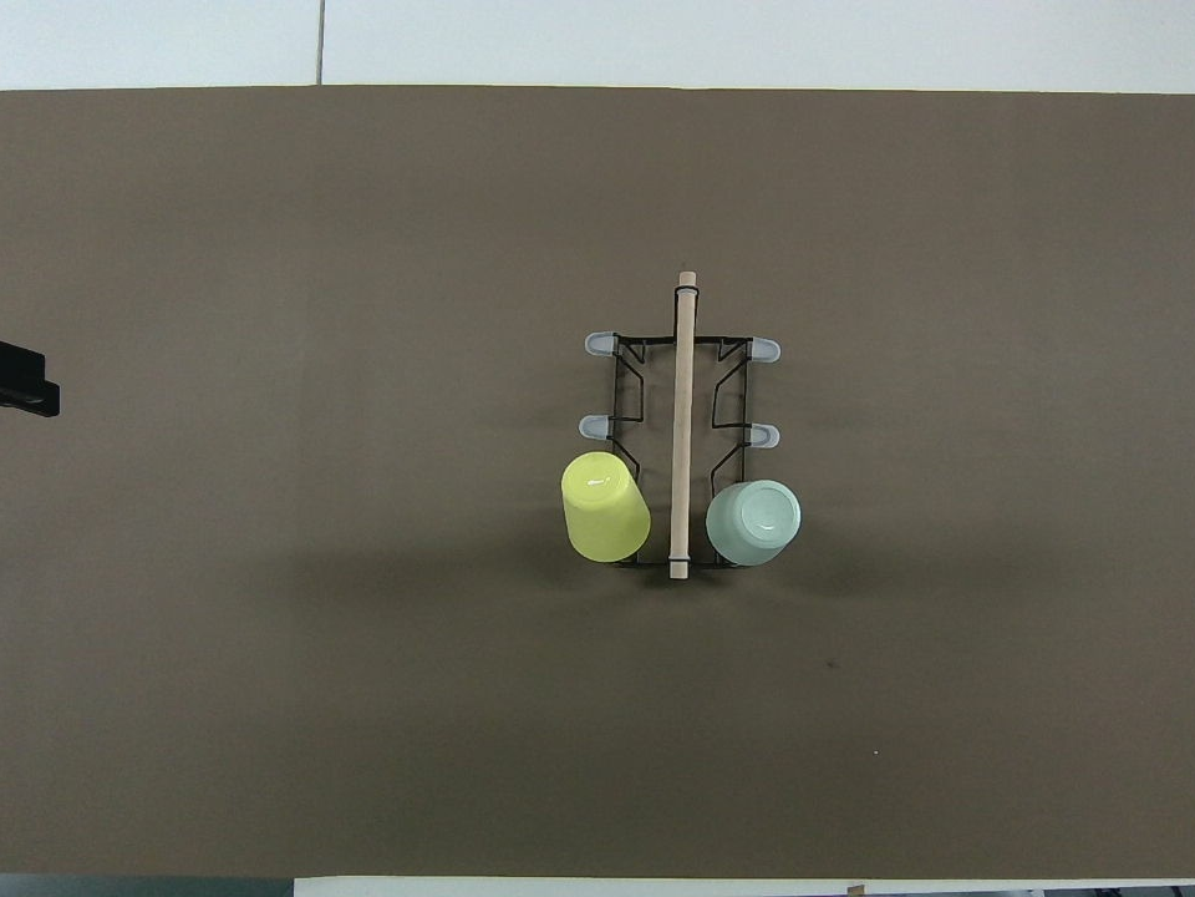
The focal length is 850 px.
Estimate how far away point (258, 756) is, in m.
0.814
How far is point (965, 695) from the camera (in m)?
0.832
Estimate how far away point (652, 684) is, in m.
0.834
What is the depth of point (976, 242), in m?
0.882
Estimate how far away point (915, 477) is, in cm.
85.3
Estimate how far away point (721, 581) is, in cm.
84.3
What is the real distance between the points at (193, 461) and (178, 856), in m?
0.376
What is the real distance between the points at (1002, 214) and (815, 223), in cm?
19.3
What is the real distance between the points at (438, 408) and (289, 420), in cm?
14.6
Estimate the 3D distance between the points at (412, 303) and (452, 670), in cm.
37.4
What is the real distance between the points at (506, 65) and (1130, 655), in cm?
87.9
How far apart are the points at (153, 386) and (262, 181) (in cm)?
23.8
